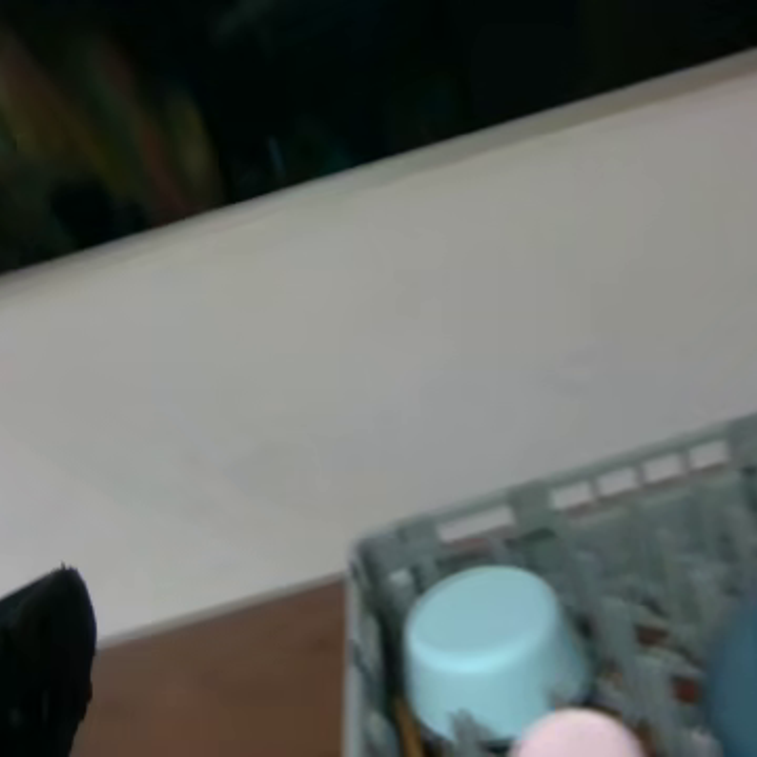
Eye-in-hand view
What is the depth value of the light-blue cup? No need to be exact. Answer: Approx. 15 inches
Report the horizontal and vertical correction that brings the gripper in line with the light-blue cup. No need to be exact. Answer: Right 2 inches, down 9 inches
